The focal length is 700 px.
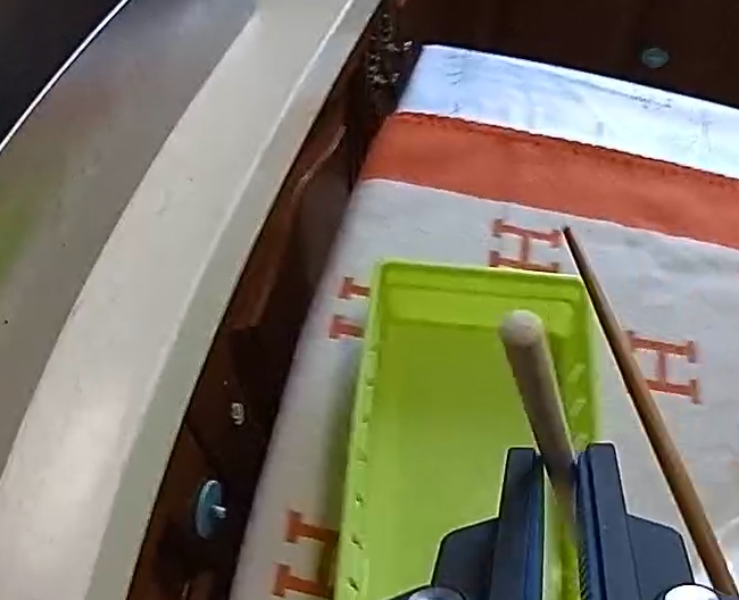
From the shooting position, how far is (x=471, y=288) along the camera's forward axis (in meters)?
0.381

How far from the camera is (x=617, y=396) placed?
0.376 metres

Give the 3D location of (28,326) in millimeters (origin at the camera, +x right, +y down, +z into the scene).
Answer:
(-143, 11, 266)

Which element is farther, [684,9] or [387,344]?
[684,9]

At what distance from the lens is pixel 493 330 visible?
399 millimetres

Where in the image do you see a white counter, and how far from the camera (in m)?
(185, 206), 0.332 m

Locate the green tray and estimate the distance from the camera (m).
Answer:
(436,388), 0.380 m

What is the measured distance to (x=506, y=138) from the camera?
1.633ft

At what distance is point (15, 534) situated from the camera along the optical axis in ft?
0.783

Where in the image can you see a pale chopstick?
[538, 388]

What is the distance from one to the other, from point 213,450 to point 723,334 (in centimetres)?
32.5

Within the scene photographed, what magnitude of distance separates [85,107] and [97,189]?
40mm

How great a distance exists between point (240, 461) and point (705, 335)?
1.043 ft

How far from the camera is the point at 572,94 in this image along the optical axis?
53.8cm

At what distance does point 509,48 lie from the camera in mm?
1027

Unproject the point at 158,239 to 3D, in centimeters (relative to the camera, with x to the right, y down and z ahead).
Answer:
(-10.1, -2.8, 32.0)

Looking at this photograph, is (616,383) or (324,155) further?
(324,155)

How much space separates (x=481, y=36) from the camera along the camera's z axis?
1.029 metres

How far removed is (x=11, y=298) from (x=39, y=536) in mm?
90

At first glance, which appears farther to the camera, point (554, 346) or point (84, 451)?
point (554, 346)
